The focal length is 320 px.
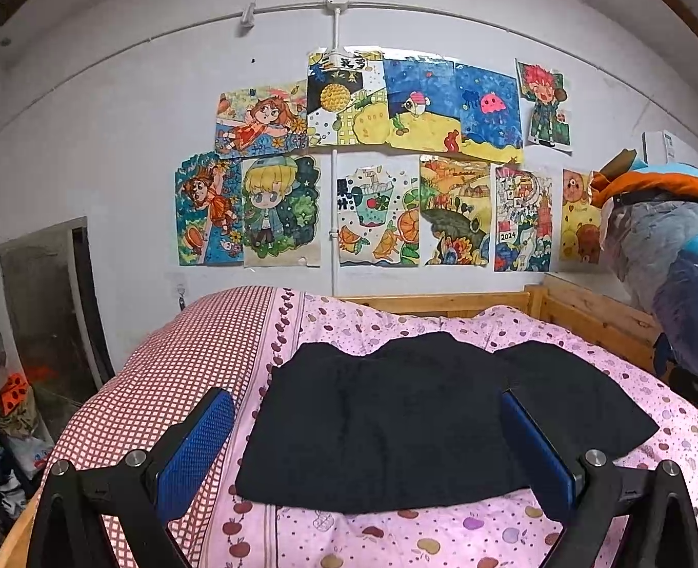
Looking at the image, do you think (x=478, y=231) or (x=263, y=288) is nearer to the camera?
(x=263, y=288)

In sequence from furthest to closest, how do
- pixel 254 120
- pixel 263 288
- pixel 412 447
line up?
pixel 254 120
pixel 263 288
pixel 412 447

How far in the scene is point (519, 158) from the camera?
943mm

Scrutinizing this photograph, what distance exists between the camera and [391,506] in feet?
0.800

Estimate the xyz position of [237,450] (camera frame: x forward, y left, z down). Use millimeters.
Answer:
(333, 139, 201)

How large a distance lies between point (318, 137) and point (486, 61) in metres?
0.693

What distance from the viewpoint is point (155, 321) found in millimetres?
1045

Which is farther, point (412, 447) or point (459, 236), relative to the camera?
point (459, 236)

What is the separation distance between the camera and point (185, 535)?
0.195 metres

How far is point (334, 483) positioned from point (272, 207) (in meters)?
0.865

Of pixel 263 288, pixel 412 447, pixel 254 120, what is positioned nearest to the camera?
pixel 412 447

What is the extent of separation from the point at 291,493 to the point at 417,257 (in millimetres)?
870

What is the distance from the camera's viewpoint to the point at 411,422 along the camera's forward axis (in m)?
0.290

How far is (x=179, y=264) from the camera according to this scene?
99.8cm

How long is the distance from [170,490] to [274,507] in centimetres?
24.6

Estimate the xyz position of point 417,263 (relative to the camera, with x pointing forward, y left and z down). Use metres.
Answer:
(1.023, -0.225, -0.067)

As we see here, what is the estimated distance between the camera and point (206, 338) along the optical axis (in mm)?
483

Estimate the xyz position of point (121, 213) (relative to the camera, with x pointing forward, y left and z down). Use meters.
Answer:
(0.948, 0.861, -0.274)

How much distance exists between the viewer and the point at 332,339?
2.103 feet

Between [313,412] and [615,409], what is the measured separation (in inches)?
15.50

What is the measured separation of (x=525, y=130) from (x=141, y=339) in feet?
5.461

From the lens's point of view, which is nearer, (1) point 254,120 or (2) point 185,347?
(2) point 185,347

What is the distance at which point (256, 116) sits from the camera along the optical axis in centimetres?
89.6
